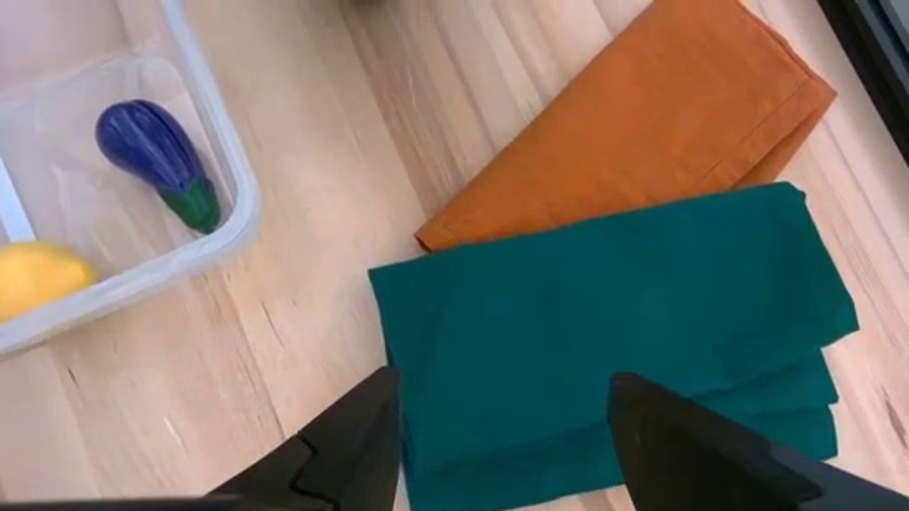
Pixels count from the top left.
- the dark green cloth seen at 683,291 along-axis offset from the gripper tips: 167 mm
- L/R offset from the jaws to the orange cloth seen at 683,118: 120 mm to the right
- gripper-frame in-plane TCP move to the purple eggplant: 156 mm to the left, 39 mm up
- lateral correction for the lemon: 197 mm to the left
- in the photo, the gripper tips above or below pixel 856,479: above
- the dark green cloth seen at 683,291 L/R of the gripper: right
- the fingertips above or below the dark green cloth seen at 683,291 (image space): below
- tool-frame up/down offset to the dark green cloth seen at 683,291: 36 mm down
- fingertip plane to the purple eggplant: 168 mm
